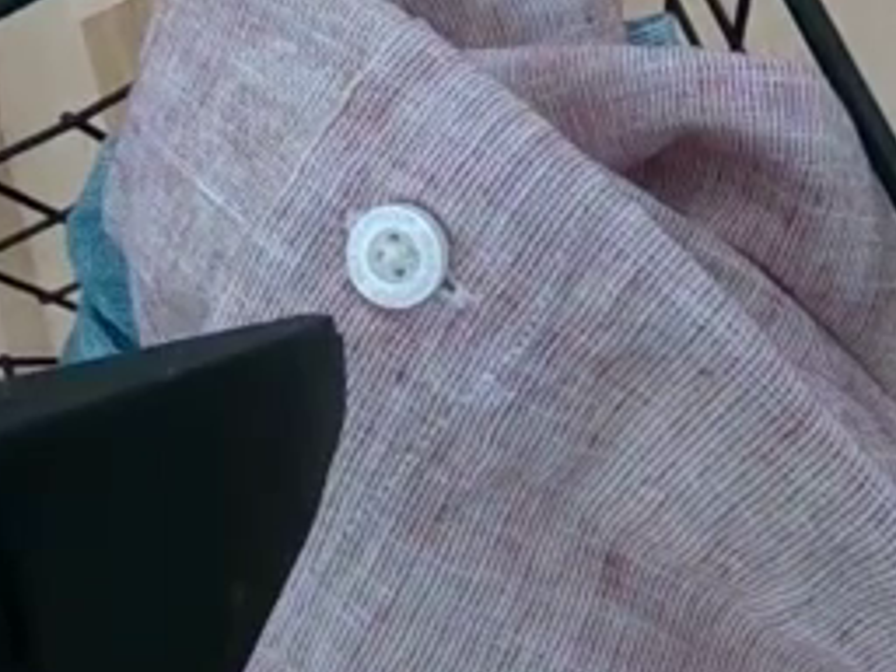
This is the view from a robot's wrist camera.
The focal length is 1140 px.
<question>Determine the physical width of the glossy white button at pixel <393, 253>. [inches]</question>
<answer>0.5 inches</answer>
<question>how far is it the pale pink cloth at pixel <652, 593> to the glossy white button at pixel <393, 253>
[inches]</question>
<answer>2.2 inches</answer>
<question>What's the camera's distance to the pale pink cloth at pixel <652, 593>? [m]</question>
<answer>0.150 meters</answer>
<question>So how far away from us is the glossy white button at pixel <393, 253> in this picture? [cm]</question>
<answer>14.2 centimeters</answer>
